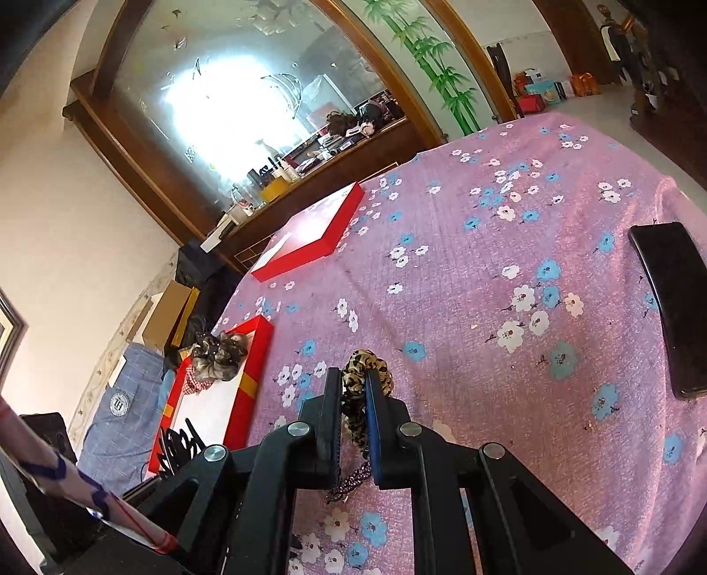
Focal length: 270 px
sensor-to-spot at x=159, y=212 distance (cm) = 131
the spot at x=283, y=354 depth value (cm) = 36
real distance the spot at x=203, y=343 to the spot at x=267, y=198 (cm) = 73
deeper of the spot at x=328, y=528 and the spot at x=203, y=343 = spot at x=203, y=343
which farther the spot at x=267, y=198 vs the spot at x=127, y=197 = spot at x=127, y=197
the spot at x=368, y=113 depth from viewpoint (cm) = 69
